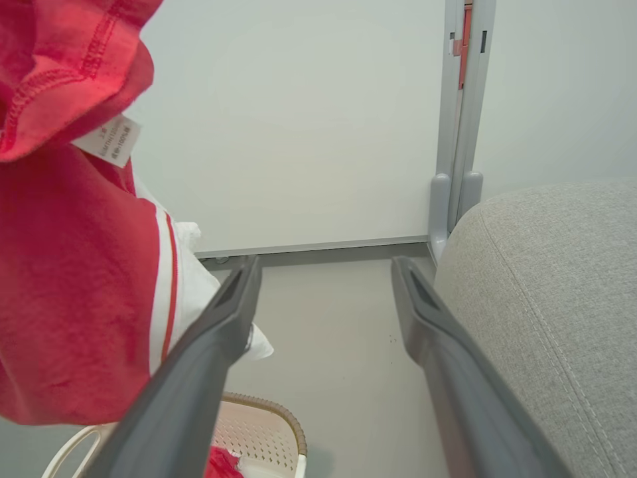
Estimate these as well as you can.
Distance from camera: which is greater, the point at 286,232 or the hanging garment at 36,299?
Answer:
point at 286,232
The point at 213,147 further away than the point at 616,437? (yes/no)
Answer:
yes
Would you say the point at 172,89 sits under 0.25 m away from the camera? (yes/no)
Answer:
no
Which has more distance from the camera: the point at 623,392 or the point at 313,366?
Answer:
point at 313,366
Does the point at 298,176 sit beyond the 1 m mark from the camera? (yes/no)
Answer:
no
